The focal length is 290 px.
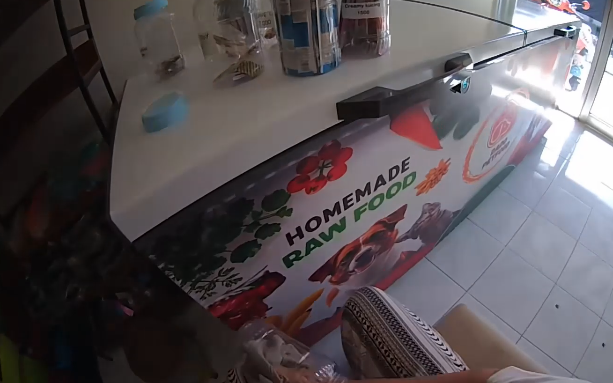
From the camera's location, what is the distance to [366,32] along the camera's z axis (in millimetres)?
456

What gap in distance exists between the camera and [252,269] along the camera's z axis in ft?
1.684

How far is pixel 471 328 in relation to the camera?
0.486 metres

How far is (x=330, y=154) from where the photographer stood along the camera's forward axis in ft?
1.514

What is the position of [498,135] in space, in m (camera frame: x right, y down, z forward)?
(0.662, -0.198, 0.828)

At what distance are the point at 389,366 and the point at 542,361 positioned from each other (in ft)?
2.392

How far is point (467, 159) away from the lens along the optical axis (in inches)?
30.07

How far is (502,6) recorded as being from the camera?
5.457ft

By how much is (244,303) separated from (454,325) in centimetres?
44.7

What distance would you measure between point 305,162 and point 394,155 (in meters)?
0.217

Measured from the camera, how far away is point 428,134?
583 mm

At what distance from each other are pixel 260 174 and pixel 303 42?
0.211 meters

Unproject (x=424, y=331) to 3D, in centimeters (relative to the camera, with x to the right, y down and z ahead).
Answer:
(21.7, 28.1, 48.4)

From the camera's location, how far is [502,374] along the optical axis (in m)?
0.280

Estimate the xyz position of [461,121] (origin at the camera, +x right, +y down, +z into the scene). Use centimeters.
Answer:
(38.1, -17.6, 62.8)

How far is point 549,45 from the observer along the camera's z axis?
2.422ft
